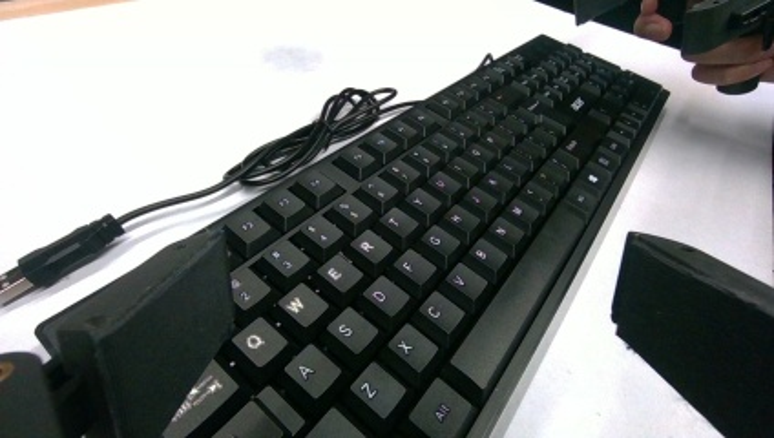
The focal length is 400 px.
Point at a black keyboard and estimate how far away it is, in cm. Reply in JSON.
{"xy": [407, 256], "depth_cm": 16.3}
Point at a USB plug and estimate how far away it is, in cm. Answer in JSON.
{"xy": [61, 258], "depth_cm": 15.0}
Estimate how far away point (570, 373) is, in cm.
15.8
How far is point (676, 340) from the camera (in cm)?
6.7
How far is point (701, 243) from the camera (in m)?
0.226
